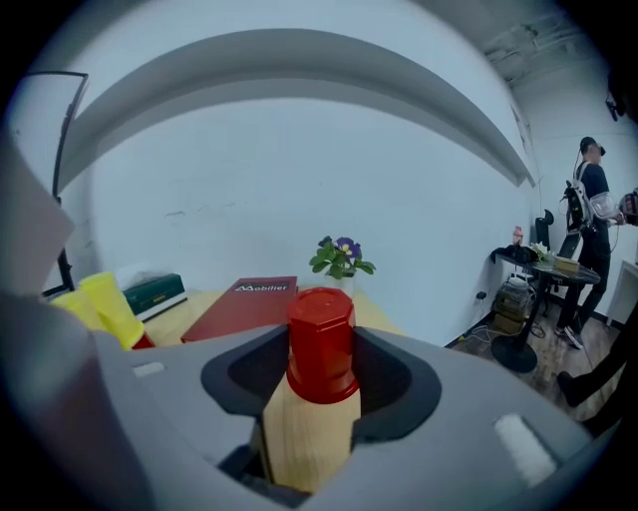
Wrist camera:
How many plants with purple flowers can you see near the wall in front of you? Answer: There is one plant with purple flowers.
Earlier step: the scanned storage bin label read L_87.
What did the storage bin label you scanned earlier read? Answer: L_87
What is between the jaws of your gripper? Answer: A red cup is between the jaws of your gripper.
How big is the depth gap between the point at column 385, row 127 and the small flower pot seen at column 339, row 258? Answer: ~0.136 metres
Of the point at column 272, row 162 and the red book seen at column 244, row 304, which sits deeper in the scene? Answer: the point at column 272, row 162
What is the depth value of the point at column 432, row 202? Answer: ~0.521 metres
The upside-down red cup seen at column 321, row 344 and the point at column 198, row 306: which is further from the camera? Answer: the point at column 198, row 306
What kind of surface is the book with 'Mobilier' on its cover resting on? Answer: A light wooden tabletop
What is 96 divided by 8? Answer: 12
